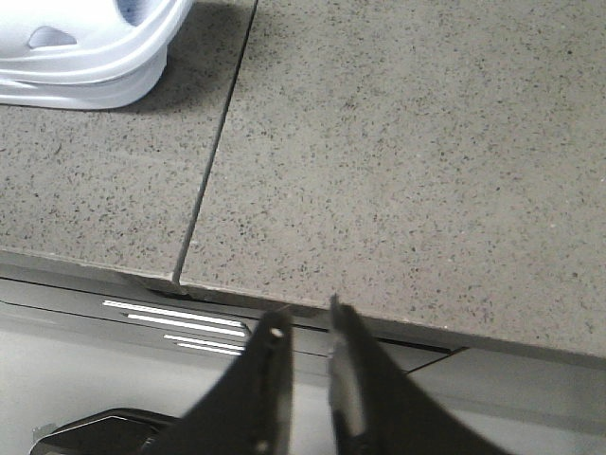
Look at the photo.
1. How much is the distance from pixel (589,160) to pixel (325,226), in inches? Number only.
7.0
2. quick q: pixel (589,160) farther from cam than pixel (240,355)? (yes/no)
yes
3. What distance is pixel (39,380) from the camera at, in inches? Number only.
42.4
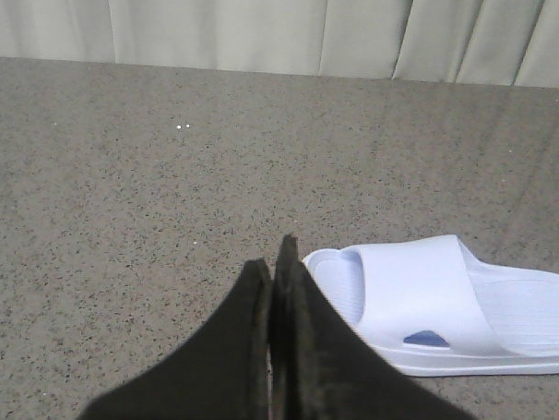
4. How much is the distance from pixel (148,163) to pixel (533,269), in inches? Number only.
15.7
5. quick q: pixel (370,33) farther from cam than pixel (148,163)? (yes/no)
yes
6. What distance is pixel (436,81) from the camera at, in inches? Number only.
28.1
